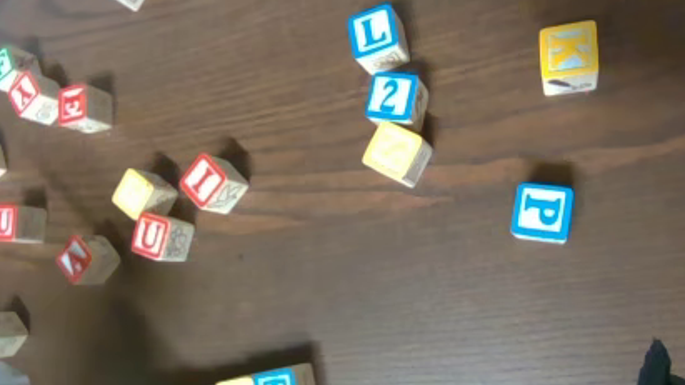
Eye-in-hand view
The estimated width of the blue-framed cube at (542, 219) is 3.0 cm.
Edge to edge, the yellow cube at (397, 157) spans 3.7 cm.
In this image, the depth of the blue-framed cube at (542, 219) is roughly 30.0 cm.
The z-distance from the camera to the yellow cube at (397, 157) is 33.5 cm.
